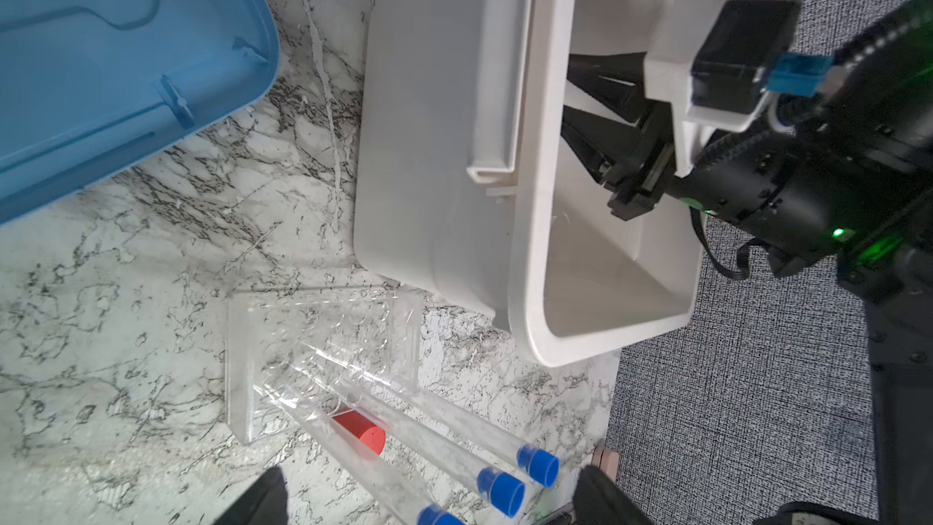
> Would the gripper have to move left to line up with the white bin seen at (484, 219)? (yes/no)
No
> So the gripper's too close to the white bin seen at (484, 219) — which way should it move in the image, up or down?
Down
